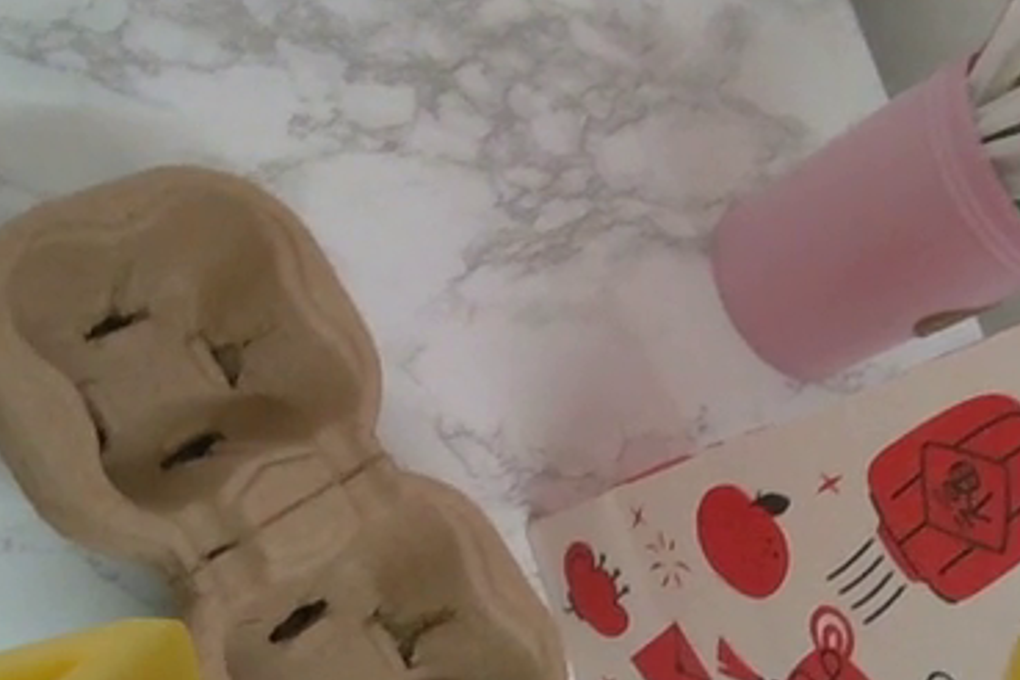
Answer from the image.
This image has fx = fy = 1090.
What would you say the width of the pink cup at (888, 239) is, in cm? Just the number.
10.0

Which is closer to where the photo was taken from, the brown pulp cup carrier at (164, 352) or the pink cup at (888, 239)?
brown pulp cup carrier

